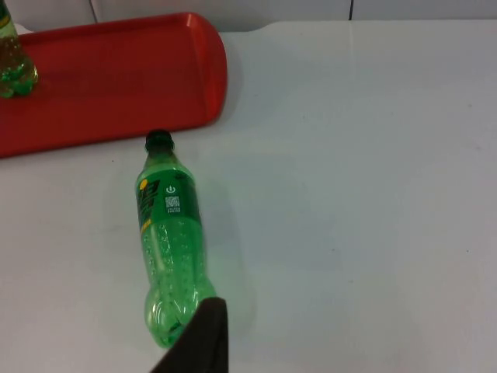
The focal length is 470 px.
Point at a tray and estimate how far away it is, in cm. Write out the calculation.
Position in the image: (121, 79)
Opposite edges: (32, 93), (226, 63)
Apparent span = sqrt((226 - 32)^2 + (93 - 63)^2) = 196 px
Physical span ≈ 26.3 cm
Depth = focal length * physical span / apparent span = 470 * 26.3 / 196 = 63.1 cm
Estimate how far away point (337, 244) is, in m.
0.466
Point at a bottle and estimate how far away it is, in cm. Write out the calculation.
Position in the image: (166, 197)
Opposite edges: (141, 240), (202, 235)
Apparent span = sqrt((202 - 141)^2 + (240 - 235)^2) = 61 px
Physical span ≈ 5.4 cm
Depth = focal length * physical span / apparent span = 470 * 5.4 / 61 = 41.6 cm
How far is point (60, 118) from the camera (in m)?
0.601
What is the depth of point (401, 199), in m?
0.498
